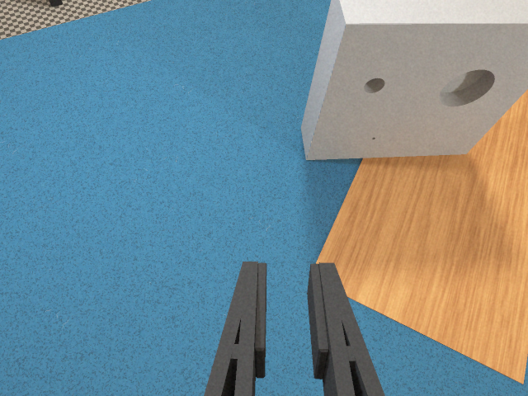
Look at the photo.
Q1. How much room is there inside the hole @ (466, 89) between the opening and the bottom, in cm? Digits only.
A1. 2.1

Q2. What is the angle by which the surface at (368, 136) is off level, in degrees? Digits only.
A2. 90

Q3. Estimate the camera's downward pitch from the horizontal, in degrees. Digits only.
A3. 62

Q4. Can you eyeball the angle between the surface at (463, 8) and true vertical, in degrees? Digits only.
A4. 90

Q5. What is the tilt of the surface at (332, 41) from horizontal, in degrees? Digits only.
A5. 90

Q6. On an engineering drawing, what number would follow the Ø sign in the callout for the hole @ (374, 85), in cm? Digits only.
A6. 2.1

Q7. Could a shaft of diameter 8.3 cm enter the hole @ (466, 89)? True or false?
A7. false

